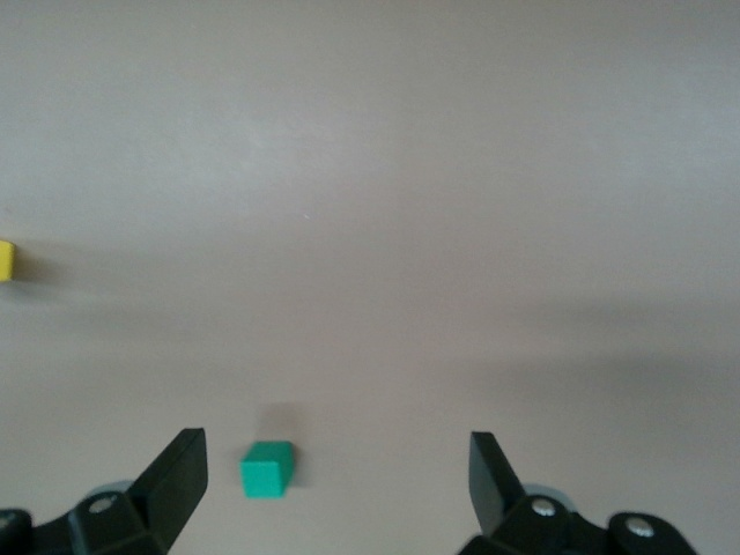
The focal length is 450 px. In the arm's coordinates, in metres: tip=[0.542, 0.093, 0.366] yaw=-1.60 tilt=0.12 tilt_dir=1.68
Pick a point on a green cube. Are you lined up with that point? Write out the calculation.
Green cube: pixel (268, 461)
Where the gripper would land: (397, 287)
Error right in the picture ≈ -0.155 m
Error up in the picture ≈ -0.208 m
Picture right, in the arm's axes = (cos(yaw), sin(yaw)) = (cos(-1.60), sin(-1.60)) = (-0.029, -1.000)
Picture up, in the arm's axes = (-sin(yaw), cos(yaw)) = (1.000, -0.029)
Move = error right × picture right + error up × picture up = -0.155 × (-0.029, -1.000) + (-0.208) × (1.000, -0.029) = (-0.204, 0.161) m
Goal = tip + move = (0.542, 0.093) + (-0.204, 0.161) = (0.338, 0.254) m
Length of the move = √((-0.204)² + 0.161²) = 0.260 m
Lined up (within 0.02 m)? 0.260 ≥ 0.02, so no
